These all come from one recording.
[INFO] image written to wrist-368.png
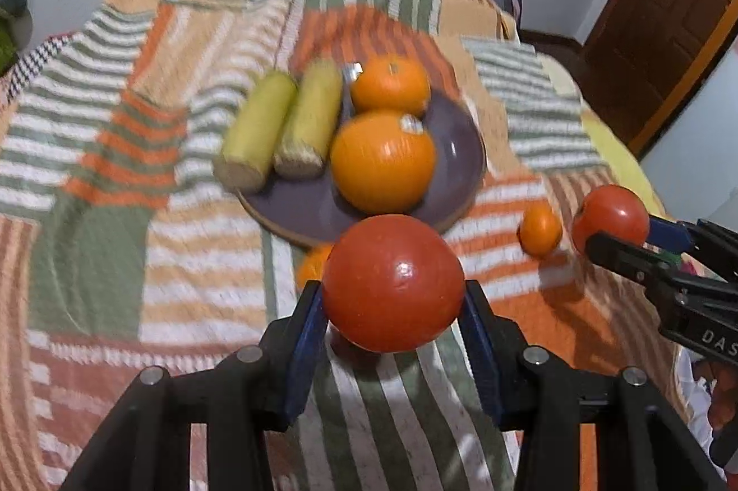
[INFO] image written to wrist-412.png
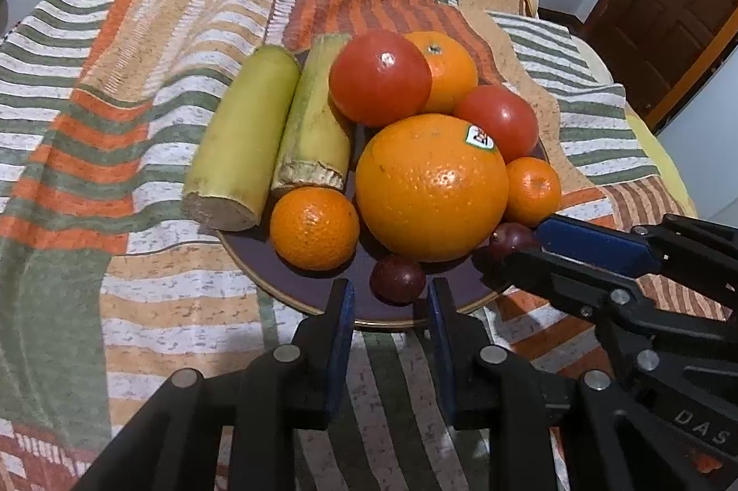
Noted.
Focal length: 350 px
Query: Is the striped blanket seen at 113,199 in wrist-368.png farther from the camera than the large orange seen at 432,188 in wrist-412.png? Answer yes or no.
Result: Yes.
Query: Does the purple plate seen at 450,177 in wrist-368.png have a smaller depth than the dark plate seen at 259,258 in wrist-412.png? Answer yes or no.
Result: No.
